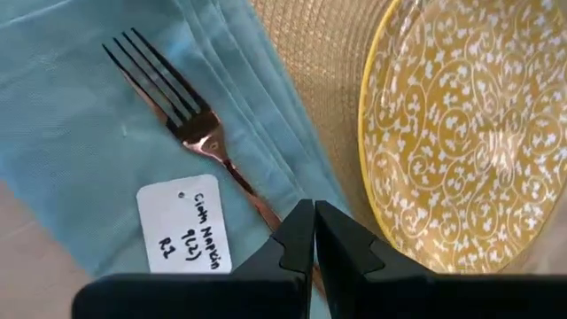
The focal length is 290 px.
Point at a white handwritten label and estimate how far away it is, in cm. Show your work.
Position in the image: (180, 208)
Opposite edges: (144, 236), (223, 222)
Apparent size = sqrt((223 - 144)^2 + (236 - 222)^2) = 80 px
Real size: about 3.6 cm
Distance = focal length * real size / apparent size = 290 * 3.6 / 80 = 13.1 cm
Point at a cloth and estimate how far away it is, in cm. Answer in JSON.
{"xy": [89, 149], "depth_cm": 11.7}
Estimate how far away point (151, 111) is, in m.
0.125
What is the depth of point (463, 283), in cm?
3.4
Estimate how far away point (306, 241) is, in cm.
7.0
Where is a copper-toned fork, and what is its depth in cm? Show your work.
Position in the image: (199, 134)
Opposite edges: (181, 143), (215, 114)
Apparent size = sqrt((215 - 181)^2 + (143 - 114)^2) = 45 px
Real size: about 2.0 cm
Distance = focal length * real size / apparent size = 290 * 2.0 / 45 = 12.9 cm
